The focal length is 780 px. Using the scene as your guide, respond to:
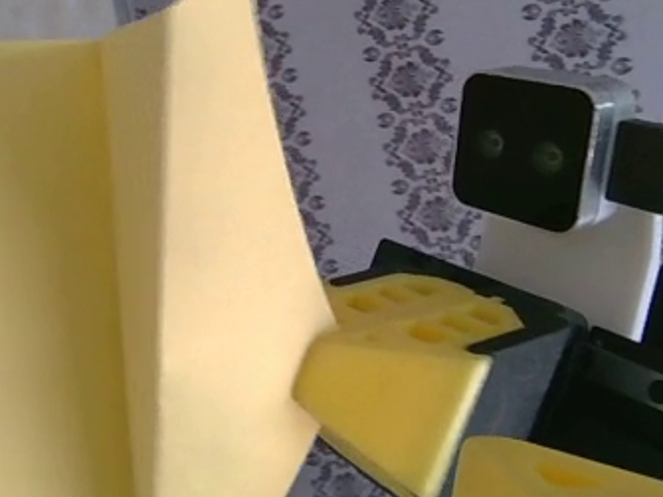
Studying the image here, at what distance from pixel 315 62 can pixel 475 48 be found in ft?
0.45

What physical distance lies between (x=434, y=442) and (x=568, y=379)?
56mm

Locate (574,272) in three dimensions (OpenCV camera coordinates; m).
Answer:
(0.061, 0.006, 0.212)

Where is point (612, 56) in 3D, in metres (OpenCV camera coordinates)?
(0.216, -0.150, 0.634)

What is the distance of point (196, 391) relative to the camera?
0.14 metres

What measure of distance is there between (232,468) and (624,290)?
110 millimetres

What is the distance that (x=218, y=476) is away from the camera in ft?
0.51

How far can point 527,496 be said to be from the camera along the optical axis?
80 millimetres

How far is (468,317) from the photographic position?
0.18 metres

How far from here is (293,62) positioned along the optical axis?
2.276 ft

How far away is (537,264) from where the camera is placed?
8.45 inches

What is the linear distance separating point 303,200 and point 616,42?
284 mm

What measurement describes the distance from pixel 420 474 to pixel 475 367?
2.3 cm

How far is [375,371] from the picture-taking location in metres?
0.16

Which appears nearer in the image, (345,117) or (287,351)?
(287,351)

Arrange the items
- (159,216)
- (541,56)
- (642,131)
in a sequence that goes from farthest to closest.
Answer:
(541,56) → (642,131) → (159,216)

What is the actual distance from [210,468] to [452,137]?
55.4 cm

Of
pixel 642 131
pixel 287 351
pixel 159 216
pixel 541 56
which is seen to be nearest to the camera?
pixel 159 216

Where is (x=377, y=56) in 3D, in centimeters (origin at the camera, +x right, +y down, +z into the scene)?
(3.9, -16.6, 67.8)

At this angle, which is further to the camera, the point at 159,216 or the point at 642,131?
the point at 642,131

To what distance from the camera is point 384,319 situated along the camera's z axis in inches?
6.77

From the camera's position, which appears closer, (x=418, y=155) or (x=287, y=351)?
(x=287, y=351)

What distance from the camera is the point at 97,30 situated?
0.57 m
